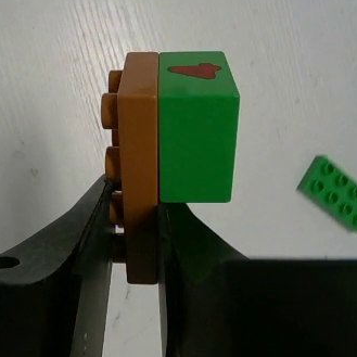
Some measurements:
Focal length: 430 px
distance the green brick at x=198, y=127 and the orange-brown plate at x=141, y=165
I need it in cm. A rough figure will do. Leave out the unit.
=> 2
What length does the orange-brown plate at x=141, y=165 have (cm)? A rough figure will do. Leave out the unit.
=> 7
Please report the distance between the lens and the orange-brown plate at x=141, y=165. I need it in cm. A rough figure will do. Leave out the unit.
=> 11
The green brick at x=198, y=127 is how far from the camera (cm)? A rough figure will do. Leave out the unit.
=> 10
